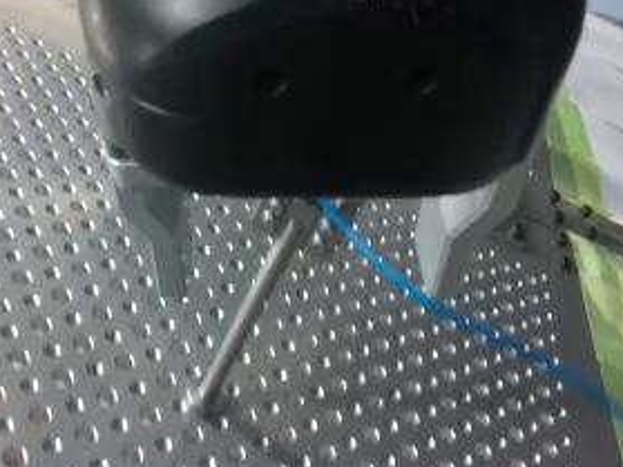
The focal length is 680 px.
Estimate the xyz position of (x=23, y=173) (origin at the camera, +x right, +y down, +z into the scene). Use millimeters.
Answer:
(-154, -32, 355)

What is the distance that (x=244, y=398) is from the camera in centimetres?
31.1

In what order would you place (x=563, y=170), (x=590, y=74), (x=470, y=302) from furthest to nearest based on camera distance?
(x=590, y=74)
(x=563, y=170)
(x=470, y=302)

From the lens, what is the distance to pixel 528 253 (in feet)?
1.652

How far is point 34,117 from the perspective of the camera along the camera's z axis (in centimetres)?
39.1

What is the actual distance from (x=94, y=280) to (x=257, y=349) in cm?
8.7

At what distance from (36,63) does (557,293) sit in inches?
14.94

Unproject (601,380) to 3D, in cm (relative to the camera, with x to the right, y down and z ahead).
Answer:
(17.6, 9.0, 42.9)

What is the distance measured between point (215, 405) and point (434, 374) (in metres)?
0.131

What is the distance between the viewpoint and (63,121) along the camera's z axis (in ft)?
1.312

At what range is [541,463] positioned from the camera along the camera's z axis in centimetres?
35.9

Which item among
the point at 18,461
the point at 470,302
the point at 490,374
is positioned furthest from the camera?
the point at 470,302

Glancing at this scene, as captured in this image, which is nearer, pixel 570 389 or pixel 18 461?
pixel 18 461

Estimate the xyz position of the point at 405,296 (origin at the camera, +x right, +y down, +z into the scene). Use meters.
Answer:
(0.056, 0.038, 0.412)

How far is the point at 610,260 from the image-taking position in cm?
53.5

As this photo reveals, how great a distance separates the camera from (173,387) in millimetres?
299

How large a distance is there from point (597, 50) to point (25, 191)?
84.9cm

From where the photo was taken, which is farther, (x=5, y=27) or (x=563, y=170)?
(x=563, y=170)

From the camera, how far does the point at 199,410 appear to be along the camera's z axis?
0.973 ft

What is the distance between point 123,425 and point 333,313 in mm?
138

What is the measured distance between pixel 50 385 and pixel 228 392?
80 mm

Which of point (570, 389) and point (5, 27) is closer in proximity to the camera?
point (570, 389)

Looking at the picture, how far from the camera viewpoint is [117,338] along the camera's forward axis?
1.010 feet
